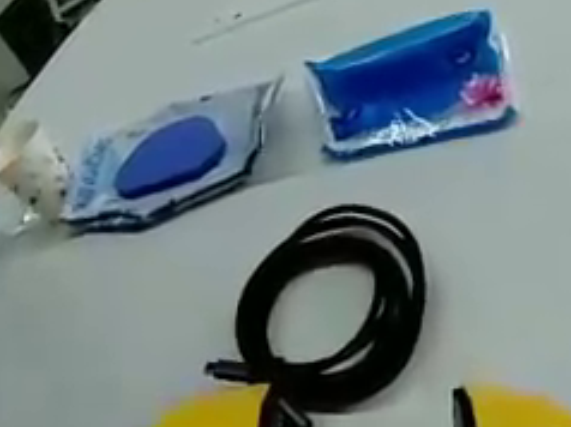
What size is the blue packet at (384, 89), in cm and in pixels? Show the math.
Real size ~ 13.2 cm
Endpoints: (317, 104), (507, 64)
Size in pixels = sqrt((507 - 317)**2 + (104 - 64)**2) = 194 px
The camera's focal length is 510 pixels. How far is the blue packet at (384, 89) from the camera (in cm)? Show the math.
Depth = focal length * real size / size in pixels = 510 * 13.2 / 194 = 34.7 cm
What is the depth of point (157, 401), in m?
0.249
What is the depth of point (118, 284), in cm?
33.0
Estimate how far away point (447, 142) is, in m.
0.314
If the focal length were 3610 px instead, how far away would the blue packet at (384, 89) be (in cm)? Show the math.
Depth = focal length * real size / size in pixels = 3610 * 13.2 / 194 = 245.6 cm
